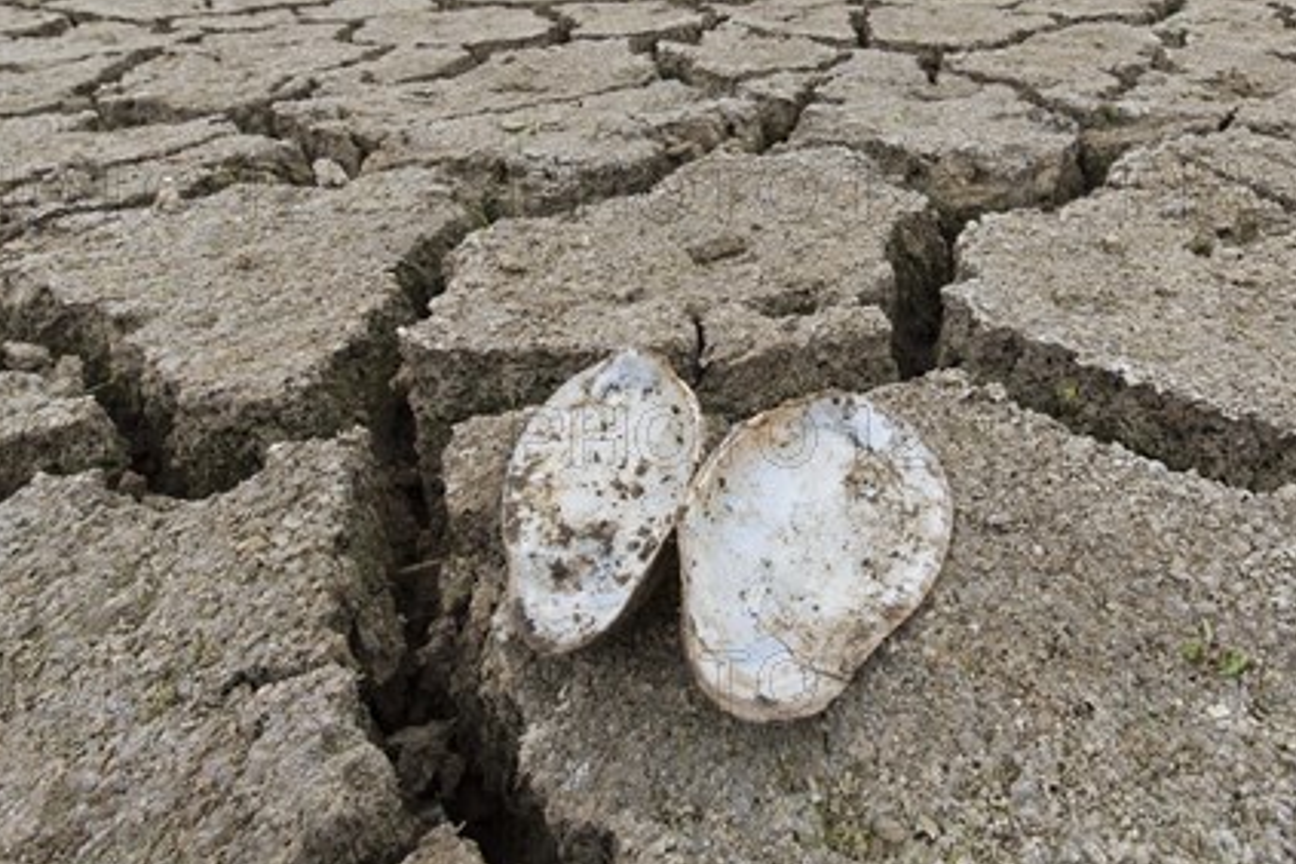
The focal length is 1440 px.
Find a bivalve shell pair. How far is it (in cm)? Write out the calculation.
Location: (739, 525)
Opposite edges: (507, 488), (939, 571)
Size in the image = √((939 - 507)² + (571 - 488)²) = 440 px
Physical size ≈ 15.0 cm
Depth = focal length · physical size / size in the image = 1440 · 15.0 / 440 = 49.1 cm
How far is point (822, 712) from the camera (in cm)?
47.9
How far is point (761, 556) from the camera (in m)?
0.487
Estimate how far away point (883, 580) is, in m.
0.488
